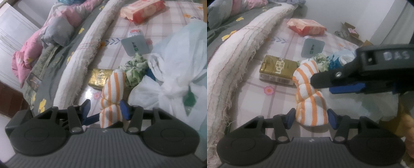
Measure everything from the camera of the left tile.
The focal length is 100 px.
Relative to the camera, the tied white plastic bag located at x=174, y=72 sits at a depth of 10 centimetres.
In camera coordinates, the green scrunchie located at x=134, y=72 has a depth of 20 centimetres.
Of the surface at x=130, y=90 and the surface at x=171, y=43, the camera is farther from the surface at x=130, y=90.
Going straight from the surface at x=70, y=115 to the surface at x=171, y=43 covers 16 centimetres.
